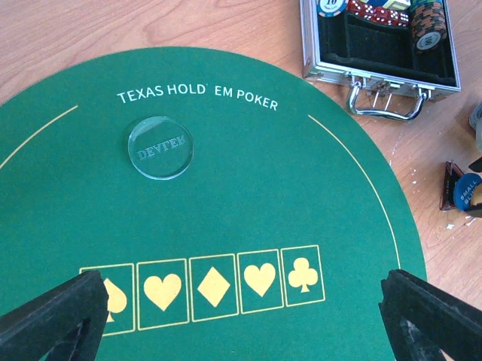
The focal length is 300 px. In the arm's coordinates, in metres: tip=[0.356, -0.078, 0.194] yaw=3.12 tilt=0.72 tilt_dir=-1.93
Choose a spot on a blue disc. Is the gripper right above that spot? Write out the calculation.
Blue disc: pixel (465, 184)
Going straight down, the gripper lands at: (187, 265)
Gap right in the picture ≈ 0.323 m
Gap up in the picture ≈ 0.088 m
Picture right, in the arm's axes = (cos(yaw), sin(yaw)) = (cos(3.12), sin(3.12)) = (-1.000, 0.022)
Picture up, in the arm's axes = (-sin(yaw), cos(yaw)) = (-0.022, -1.000)
Move = gap right · picture right + gap up · picture up = 0.323 · (-1.000, 0.022) + 0.088 · (-0.022, -1.000) = (-0.325, -0.081) m
Target = tip + move = (0.356, -0.078) + (-0.325, -0.081) = (0.031, -0.159) m
Distance to move = √((-0.325)² + (-0.081)²) = 0.335 m
Lined up (within 0.02 m)? 0.335 ≥ 0.02, so no
